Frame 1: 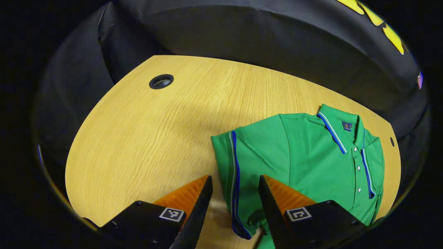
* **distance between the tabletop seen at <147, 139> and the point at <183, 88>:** 5 in.
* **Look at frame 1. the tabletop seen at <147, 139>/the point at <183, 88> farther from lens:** The point at <183, 88>.
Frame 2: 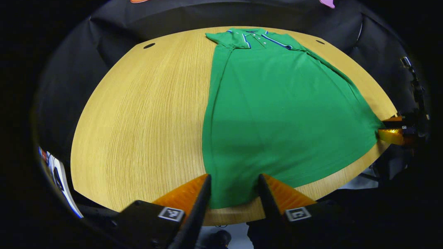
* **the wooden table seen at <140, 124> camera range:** 7 in.
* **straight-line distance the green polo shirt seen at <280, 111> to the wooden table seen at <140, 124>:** 8 in.
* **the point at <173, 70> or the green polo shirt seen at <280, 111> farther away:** The point at <173, 70>.
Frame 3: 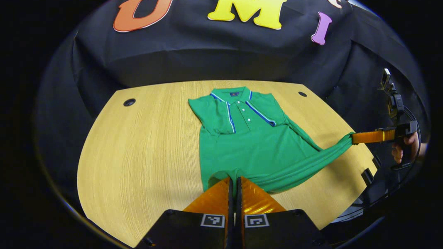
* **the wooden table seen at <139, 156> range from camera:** 10 in.
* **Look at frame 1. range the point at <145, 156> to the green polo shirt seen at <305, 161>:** 8 in.
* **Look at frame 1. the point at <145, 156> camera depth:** 6 in.
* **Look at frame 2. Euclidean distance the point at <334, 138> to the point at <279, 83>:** 6 in.
